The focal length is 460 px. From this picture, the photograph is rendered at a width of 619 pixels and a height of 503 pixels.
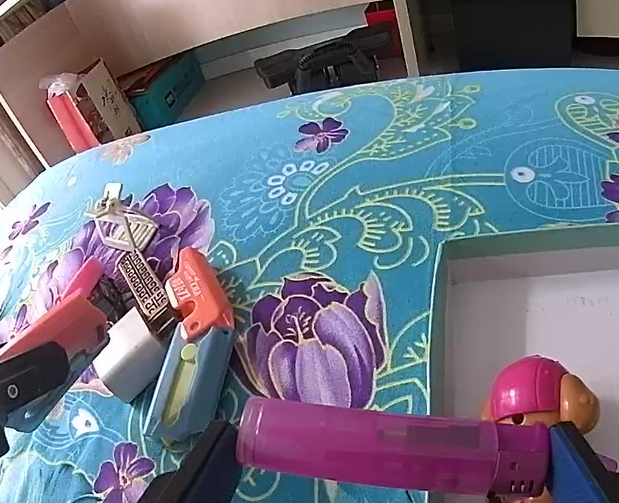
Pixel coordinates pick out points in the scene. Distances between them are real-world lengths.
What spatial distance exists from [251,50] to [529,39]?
1035 mm

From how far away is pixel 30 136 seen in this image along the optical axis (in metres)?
1.32

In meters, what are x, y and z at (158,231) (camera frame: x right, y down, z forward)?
(-0.123, -0.018, 0.362)

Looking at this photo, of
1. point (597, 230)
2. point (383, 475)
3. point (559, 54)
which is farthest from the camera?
point (559, 54)

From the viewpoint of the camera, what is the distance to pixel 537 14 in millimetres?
1004

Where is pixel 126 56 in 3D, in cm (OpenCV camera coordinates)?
(-72.0, -74.8, 156.1)

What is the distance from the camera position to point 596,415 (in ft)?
0.42

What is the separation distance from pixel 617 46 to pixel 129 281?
1479mm

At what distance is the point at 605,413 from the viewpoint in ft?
0.51

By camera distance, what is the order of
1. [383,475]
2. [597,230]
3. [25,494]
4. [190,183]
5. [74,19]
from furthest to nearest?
1. [74,19]
2. [190,183]
3. [25,494]
4. [597,230]
5. [383,475]

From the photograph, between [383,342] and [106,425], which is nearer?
[383,342]

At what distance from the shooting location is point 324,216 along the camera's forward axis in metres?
0.30

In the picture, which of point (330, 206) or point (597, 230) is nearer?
point (597, 230)

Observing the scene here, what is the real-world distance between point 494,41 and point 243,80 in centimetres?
93.2

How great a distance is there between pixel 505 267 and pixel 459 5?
111.5cm

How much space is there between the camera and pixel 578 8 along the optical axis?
0.97 meters

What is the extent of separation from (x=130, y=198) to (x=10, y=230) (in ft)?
0.70

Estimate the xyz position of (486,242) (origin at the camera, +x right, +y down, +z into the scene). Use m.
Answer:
(0.084, -0.006, 0.209)

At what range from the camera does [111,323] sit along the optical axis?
11.21 inches

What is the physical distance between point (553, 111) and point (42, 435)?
42.6 centimetres

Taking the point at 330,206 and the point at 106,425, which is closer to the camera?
the point at 106,425

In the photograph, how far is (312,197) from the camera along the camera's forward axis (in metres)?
0.31

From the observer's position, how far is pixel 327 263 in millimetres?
273
